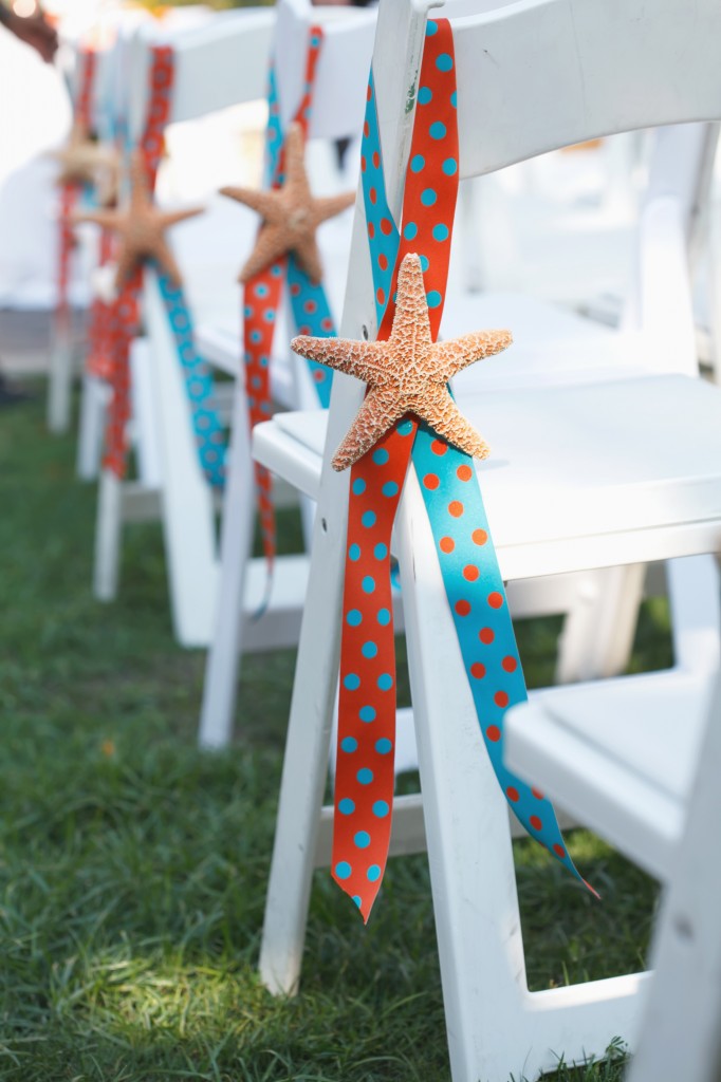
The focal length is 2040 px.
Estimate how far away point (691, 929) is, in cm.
109.1
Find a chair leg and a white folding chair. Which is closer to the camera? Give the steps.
Chair leg: at (303, 757), depth ≈ 162.0 cm
White folding chair: at (160, 390), depth ≈ 270.5 cm
Depths: 162.0 < 270.5
Closer to the camera: chair leg
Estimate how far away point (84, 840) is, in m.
2.03
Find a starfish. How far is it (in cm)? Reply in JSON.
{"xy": [405, 372], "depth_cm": 141.0}
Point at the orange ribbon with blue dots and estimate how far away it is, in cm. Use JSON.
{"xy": [442, 506], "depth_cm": 141.8}
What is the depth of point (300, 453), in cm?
157.7
